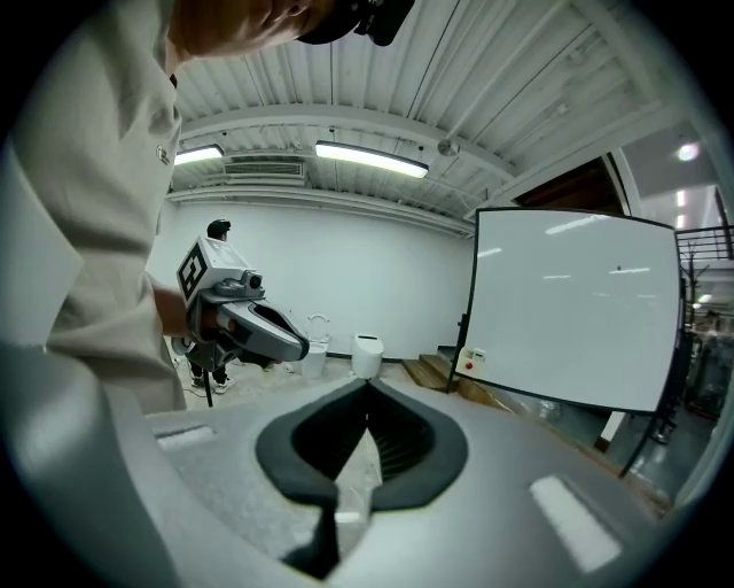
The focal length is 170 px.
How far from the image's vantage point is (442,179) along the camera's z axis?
2.09 metres

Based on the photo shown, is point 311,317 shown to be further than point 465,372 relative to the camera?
Yes

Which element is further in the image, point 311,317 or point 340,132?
point 311,317

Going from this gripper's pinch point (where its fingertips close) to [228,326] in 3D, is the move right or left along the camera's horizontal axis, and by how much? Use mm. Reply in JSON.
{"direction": "left", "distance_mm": 150}

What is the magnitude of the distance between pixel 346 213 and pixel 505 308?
109.35 inches

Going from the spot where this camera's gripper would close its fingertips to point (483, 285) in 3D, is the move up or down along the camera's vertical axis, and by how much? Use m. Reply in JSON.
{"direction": "up", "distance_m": 0.083}

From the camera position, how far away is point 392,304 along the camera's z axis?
2.94 metres

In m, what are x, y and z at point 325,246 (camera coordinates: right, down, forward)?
(-0.737, -0.752, 2.787)

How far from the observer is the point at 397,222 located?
116.32 inches

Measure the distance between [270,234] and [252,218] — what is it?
49.7 cm

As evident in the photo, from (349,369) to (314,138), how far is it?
10.258ft

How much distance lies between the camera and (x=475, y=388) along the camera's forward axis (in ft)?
5.75

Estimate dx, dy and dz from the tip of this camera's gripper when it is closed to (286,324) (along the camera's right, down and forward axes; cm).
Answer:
(-9.7, -1.2, 9.5)

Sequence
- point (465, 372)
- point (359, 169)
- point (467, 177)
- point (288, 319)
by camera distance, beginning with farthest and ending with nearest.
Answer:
1. point (359, 169)
2. point (467, 177)
3. point (465, 372)
4. point (288, 319)

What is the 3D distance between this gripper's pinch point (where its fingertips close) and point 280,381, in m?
2.23

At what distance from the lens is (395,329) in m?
2.96

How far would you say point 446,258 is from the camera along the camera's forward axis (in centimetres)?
308.1

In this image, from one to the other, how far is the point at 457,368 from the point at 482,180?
97.00 inches

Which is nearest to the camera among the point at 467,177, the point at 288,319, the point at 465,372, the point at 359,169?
the point at 288,319

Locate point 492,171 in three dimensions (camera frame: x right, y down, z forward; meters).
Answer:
(1.380, -1.339, 1.457)

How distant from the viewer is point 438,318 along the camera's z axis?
3069 millimetres

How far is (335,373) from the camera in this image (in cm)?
224.4

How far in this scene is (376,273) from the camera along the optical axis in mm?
2902

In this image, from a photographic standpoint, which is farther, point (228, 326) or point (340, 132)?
point (340, 132)

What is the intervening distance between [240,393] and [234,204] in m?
3.16

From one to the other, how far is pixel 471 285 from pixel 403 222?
247.1 cm

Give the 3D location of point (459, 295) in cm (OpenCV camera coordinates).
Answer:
(174.4, 8.6, 312.1)
